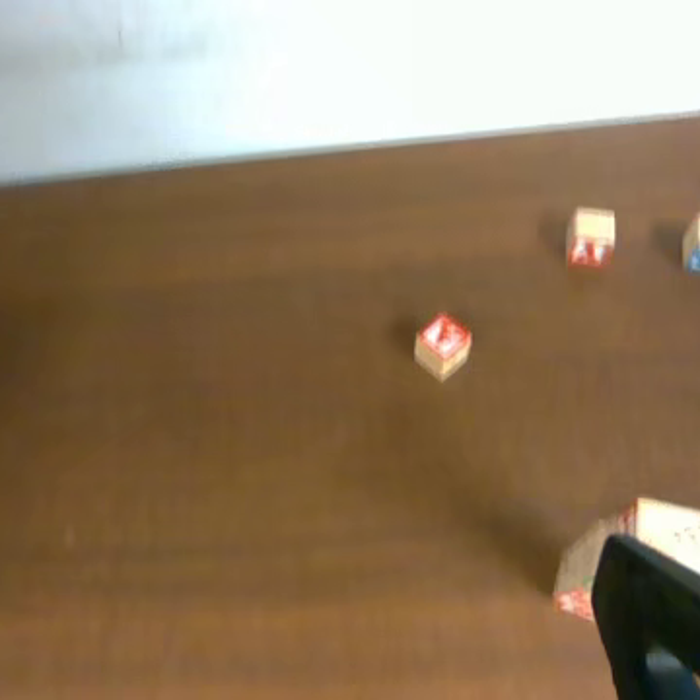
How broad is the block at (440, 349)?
Approximately 4 centimetres.
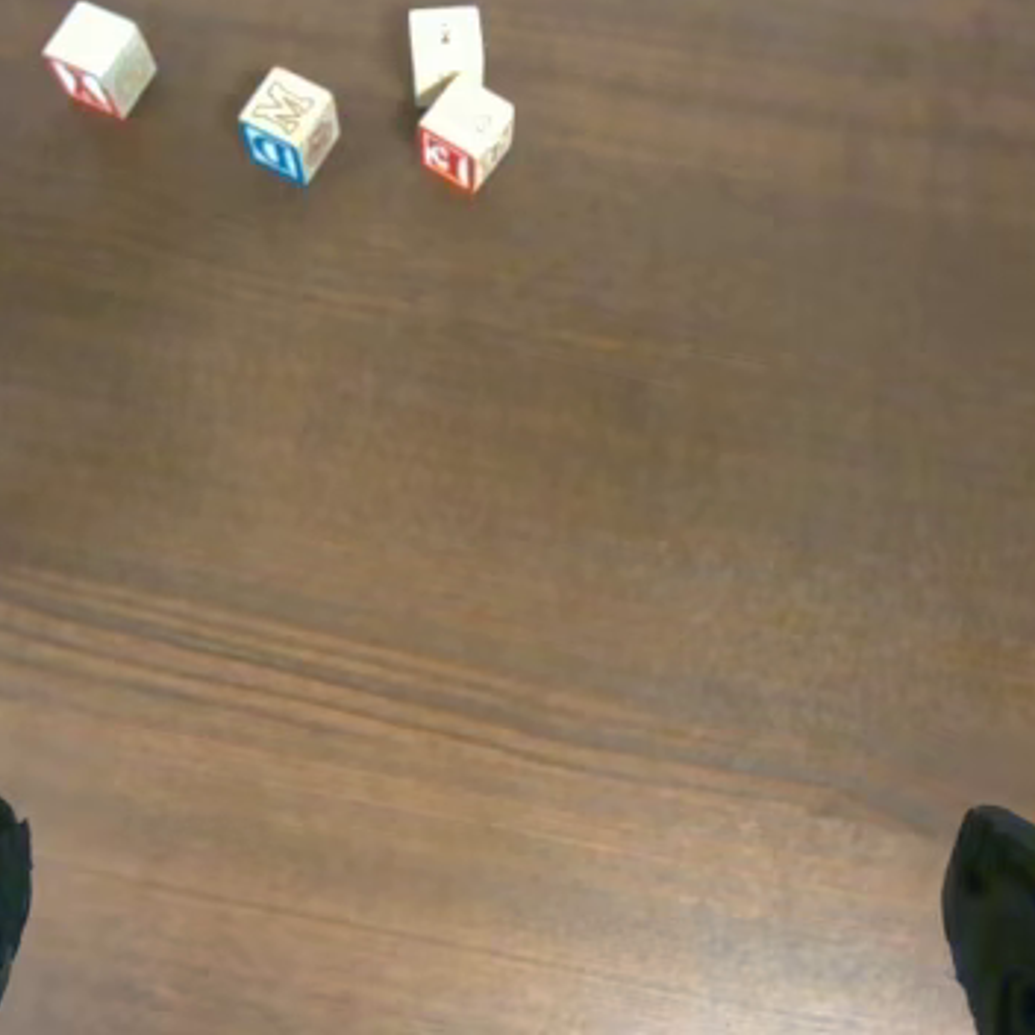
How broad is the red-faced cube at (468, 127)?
Approximately 4 centimetres.
